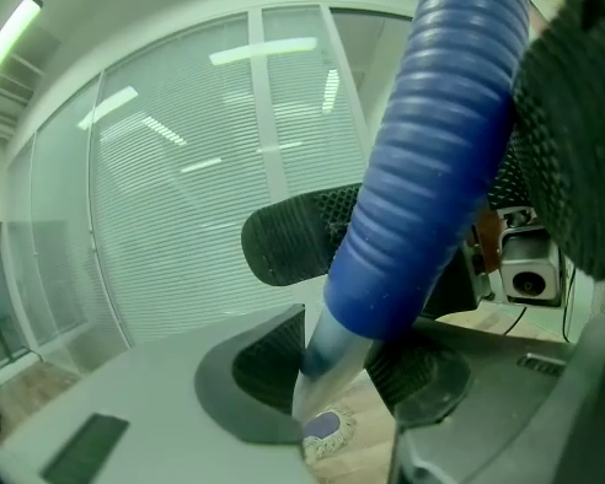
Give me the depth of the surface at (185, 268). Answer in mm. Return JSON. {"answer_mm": 883}
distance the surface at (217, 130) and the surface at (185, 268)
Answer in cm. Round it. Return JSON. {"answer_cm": 69}
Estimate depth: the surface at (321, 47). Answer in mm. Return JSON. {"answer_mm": 702}
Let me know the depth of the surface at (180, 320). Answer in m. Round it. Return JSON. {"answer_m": 0.93}
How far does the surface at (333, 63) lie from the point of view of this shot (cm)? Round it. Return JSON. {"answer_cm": 72}
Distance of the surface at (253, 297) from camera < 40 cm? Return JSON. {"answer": false}
